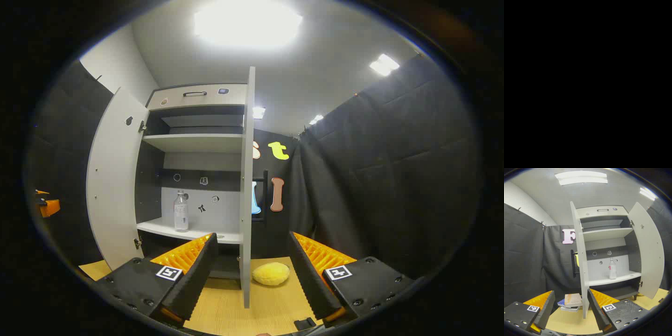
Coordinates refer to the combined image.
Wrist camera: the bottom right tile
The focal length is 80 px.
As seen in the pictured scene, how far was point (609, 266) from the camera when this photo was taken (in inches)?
24.93

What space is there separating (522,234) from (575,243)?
843 mm

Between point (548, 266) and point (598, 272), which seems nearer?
point (598, 272)

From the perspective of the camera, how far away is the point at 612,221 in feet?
2.386

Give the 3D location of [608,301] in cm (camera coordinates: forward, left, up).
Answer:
(9.5, -4.1, -8.9)

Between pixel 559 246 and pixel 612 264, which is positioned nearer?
pixel 612 264

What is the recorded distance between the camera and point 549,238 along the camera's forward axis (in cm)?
114.6

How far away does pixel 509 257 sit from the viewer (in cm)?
43.3

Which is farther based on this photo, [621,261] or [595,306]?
[621,261]

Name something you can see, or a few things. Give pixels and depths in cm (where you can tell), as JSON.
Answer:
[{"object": "table", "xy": [568, 322]}, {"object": "books", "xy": [571, 303], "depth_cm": 58.3}, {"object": "bottle", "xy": [612, 268], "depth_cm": 60.8}]

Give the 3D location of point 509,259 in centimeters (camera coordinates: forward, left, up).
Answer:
(43.0, 76.9, -8.2)

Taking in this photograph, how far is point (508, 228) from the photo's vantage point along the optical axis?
1.401ft

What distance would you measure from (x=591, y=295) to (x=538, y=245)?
1173 millimetres

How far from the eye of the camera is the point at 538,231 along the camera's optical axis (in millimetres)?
1052

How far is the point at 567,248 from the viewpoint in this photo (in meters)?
1.177

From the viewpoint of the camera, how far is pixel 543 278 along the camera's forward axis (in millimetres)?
885

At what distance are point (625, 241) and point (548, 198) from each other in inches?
87.64

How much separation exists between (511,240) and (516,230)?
196 mm
